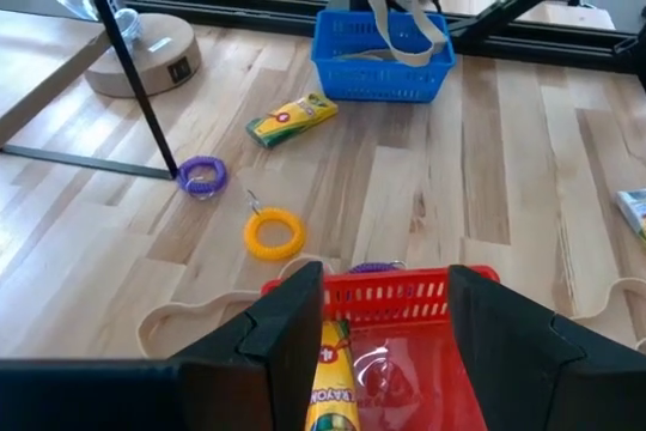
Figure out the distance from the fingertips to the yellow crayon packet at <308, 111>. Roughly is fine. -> approx. 34 cm
